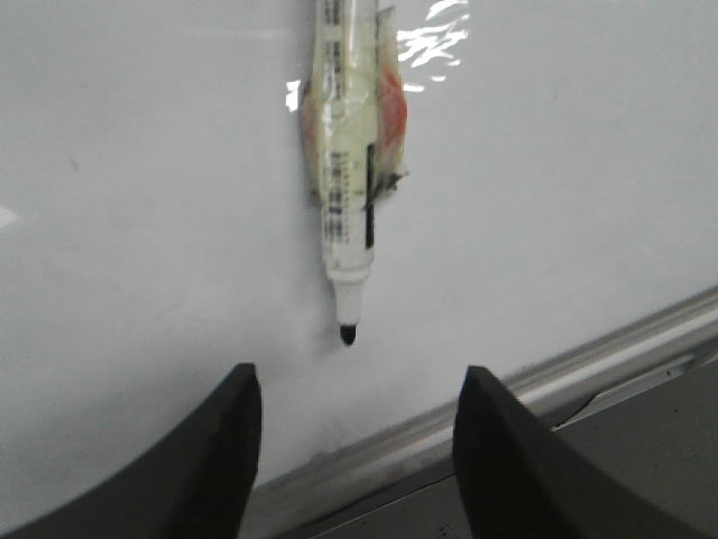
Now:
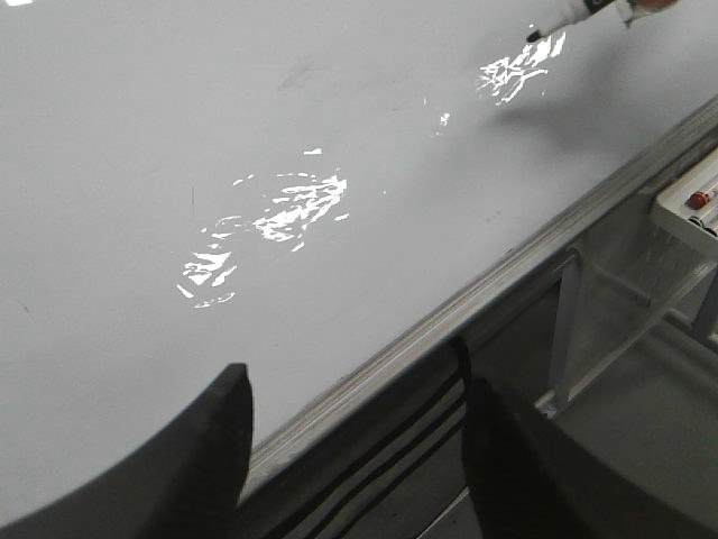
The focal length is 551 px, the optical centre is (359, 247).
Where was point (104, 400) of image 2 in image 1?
[171, 333]
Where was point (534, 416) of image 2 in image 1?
on the gripper
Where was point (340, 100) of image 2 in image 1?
out of view
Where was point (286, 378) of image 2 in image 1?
[436, 351]
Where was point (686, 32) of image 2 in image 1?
out of view
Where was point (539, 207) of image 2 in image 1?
out of view
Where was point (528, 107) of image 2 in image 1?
out of view
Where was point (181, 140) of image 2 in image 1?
out of view
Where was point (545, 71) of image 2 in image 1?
out of view
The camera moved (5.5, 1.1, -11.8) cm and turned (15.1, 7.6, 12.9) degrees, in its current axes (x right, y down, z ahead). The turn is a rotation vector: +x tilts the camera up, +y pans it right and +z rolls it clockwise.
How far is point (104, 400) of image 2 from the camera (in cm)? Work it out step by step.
Match in image 1: (171, 333)
Lens distortion: small
Corrected for the turn = (171, 333) rotated by (-15.1, -7.6, -12.9) degrees = (109, 558)
Parallax in y = 558 - 400 = 158 px
Pixels from centre = 558 - 247 = 311 px
Depth = (focal length * move down - pixels from centre * move ahead) / parallax = (551 * 1.1 - 311 * (-11.8)) / 158 = (606.1 - (-3669.8)) / 158 = 4275.9 / 158 = 27.1 cm
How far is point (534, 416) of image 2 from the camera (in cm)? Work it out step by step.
Match in image 1: it moves with the camera, so can't triangulate
Estimated depth ≈ 9.2 cm
